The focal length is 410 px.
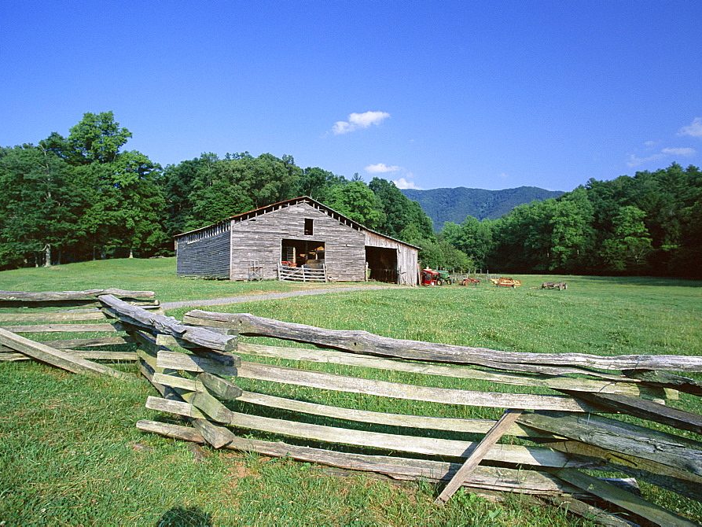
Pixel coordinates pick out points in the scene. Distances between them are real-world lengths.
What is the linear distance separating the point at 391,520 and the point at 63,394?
499 cm

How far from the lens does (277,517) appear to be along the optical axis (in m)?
3.68

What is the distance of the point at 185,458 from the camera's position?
461cm

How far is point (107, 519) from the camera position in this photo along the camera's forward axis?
355cm

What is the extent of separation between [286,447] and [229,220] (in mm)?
30166

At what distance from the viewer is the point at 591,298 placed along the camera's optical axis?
81.8ft

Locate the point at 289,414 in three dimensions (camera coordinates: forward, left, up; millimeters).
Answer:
(5720, 854, -2104)

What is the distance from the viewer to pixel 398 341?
400 cm

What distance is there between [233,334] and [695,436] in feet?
22.6

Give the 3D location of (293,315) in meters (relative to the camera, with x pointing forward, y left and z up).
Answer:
(13.45, 1.88, -1.71)

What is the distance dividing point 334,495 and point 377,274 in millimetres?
40089

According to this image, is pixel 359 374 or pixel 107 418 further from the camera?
pixel 359 374

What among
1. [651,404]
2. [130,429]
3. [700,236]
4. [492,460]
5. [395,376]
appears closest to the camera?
[651,404]

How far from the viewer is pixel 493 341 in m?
11.0

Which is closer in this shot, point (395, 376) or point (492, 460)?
point (492, 460)

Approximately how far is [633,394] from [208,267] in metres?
36.5

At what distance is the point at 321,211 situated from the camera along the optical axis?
36.5 meters

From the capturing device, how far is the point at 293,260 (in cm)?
4063

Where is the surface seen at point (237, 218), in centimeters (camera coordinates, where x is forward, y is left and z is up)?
(3272, 906, 358)

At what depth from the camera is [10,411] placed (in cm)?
520

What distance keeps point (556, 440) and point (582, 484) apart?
0.42m

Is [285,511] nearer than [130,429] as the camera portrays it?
Yes

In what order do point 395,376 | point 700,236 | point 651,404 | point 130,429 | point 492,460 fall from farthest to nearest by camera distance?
point 700,236, point 395,376, point 130,429, point 492,460, point 651,404
